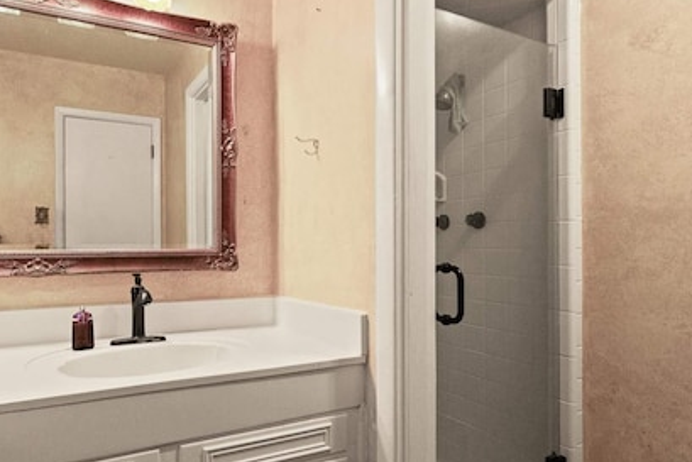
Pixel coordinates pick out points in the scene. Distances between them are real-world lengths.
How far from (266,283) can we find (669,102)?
4.62 feet

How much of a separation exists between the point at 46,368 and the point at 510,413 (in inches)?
66.7

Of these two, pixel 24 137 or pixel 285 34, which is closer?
pixel 24 137

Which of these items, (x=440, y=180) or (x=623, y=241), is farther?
(x=440, y=180)

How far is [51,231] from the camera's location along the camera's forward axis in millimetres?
1446

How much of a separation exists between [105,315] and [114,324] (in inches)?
1.5

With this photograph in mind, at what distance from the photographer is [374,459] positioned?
1330 mm

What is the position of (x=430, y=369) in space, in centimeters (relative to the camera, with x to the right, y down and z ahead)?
(21, 35, 130)

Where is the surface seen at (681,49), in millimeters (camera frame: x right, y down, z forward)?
(990, -539, 1624)

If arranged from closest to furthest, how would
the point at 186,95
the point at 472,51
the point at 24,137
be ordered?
the point at 24,137, the point at 186,95, the point at 472,51

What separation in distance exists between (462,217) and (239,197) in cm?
95

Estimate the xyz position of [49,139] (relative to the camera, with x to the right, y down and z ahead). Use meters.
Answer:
(-0.89, -0.27, 1.44)

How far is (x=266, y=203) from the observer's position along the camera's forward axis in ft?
6.03

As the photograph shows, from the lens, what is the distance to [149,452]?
1.04 meters

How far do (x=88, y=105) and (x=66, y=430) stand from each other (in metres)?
1.00

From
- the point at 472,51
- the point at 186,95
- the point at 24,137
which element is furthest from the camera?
the point at 472,51

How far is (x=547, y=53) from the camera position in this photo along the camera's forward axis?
6.40 ft

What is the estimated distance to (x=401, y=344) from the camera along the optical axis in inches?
49.7

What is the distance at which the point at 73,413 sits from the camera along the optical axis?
0.96 meters

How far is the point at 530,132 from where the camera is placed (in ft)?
6.51

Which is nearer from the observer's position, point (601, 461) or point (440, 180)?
point (601, 461)

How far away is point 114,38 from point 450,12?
1.26 meters

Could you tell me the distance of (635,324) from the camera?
173 centimetres
